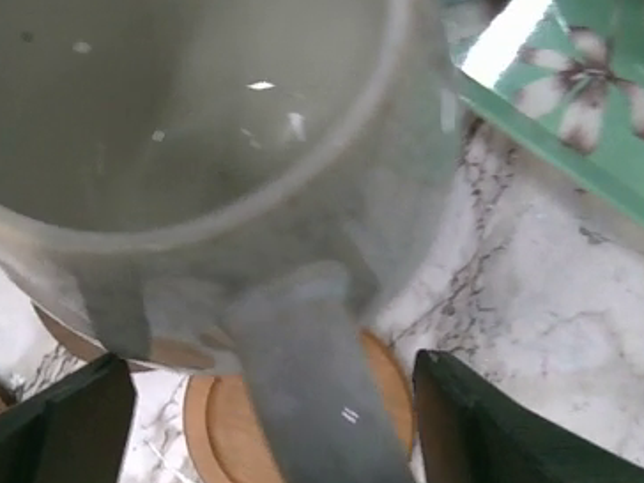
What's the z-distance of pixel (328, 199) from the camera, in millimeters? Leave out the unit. 91
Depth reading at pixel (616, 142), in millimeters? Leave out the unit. 247
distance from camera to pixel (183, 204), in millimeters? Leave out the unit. 151
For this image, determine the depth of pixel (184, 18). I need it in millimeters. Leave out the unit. 145
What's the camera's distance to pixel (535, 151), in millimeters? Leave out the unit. 238
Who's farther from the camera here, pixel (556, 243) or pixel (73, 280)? pixel (556, 243)
